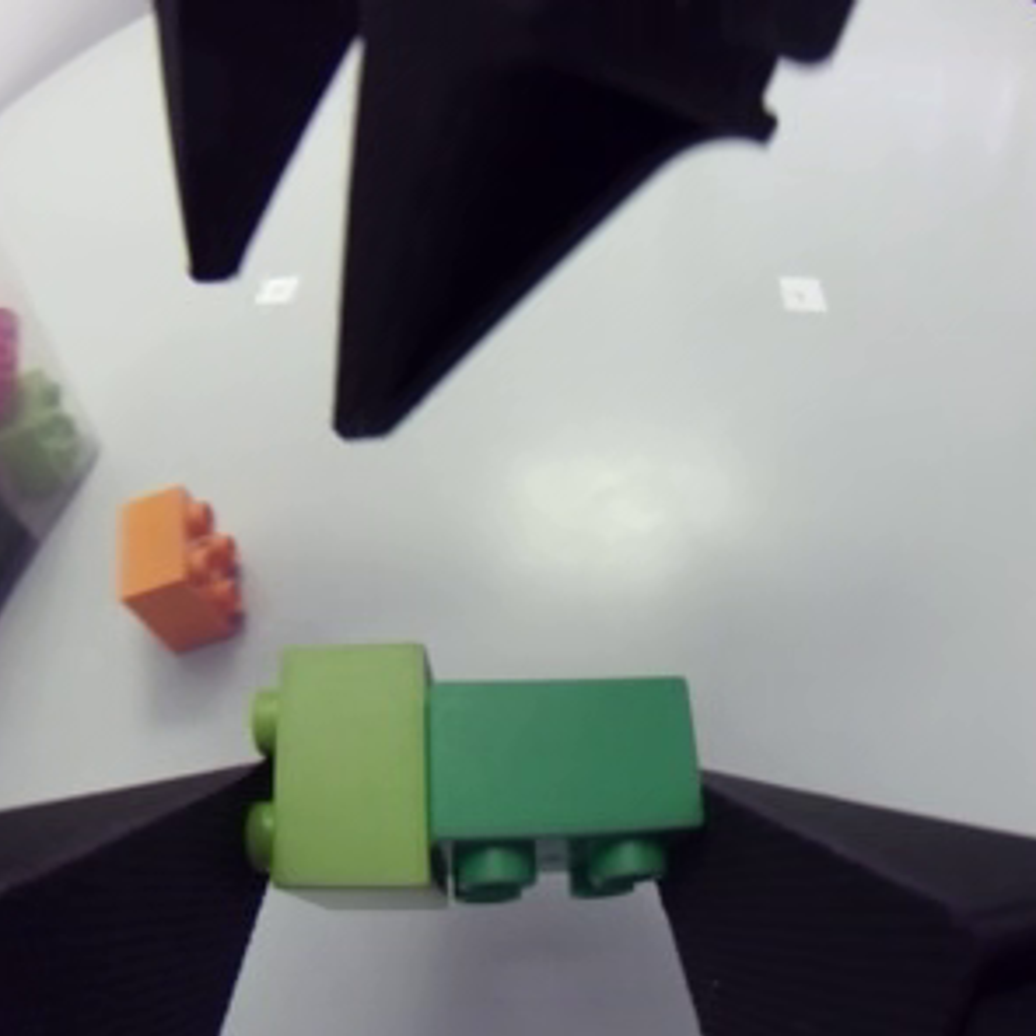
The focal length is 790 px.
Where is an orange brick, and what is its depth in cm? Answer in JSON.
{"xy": [180, 558], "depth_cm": 18.9}
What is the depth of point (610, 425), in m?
0.23
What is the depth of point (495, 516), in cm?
21.6
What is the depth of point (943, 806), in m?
0.15
